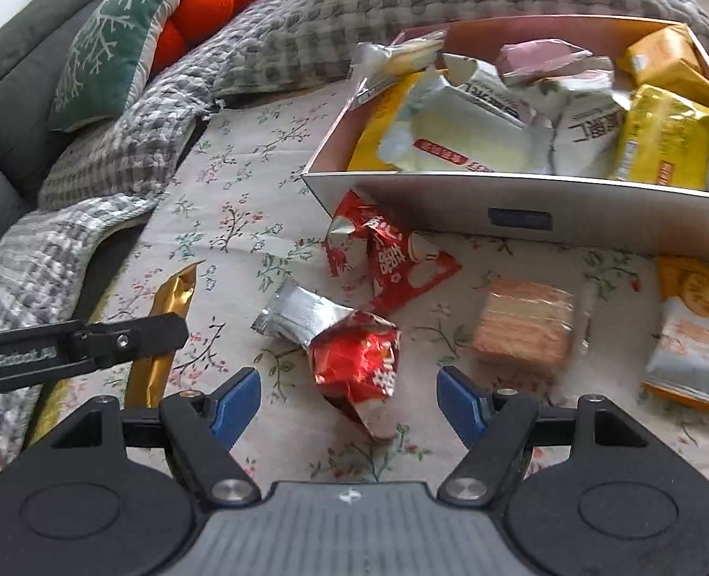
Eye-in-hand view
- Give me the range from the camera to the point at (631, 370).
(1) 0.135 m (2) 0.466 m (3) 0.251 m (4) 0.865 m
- 1
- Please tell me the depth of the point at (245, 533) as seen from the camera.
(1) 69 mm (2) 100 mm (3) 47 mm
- 3
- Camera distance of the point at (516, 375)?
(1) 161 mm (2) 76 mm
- 1
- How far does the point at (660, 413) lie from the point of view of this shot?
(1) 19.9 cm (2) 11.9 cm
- 2
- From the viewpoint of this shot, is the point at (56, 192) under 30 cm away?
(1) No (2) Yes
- 1
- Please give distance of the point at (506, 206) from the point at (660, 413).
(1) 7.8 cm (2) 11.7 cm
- 2
